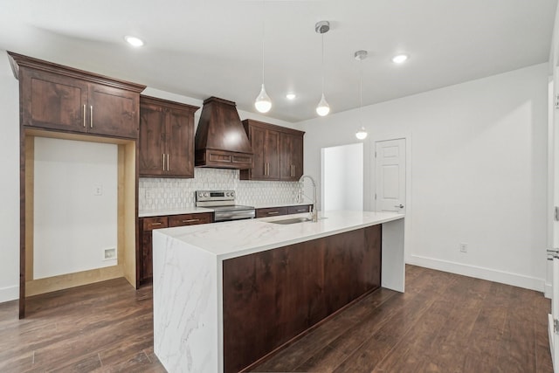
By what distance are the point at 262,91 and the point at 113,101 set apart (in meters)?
2.02

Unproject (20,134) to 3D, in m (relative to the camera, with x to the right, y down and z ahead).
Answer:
(-2.43, -0.48, 2.51)

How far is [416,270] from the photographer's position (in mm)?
3936

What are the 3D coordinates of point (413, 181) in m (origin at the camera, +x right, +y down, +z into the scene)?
(2.10, -0.08, 4.20)

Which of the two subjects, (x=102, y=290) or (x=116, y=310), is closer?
(x=116, y=310)

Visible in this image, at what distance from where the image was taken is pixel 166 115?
380 cm

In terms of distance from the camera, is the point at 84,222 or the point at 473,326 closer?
the point at 473,326

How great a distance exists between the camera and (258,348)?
1882 mm

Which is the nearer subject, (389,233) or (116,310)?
(116,310)

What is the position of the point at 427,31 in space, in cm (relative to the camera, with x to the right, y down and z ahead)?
(136, -143, 246)

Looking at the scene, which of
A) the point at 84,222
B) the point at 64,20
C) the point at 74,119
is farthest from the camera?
the point at 84,222

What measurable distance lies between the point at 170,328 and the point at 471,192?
392 cm

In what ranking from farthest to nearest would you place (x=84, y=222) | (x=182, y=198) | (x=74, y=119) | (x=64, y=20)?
1. (x=182, y=198)
2. (x=84, y=222)
3. (x=74, y=119)
4. (x=64, y=20)

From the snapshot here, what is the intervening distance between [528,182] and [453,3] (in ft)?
7.92

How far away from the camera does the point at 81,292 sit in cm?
315

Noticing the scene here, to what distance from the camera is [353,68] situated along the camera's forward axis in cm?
327

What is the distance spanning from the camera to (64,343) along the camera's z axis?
83.0 inches

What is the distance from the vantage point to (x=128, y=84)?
10.3ft

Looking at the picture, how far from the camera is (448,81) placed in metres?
3.66

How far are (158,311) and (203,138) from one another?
9.20 ft

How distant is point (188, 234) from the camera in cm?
189

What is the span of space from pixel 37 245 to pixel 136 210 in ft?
3.71

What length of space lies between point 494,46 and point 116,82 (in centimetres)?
411
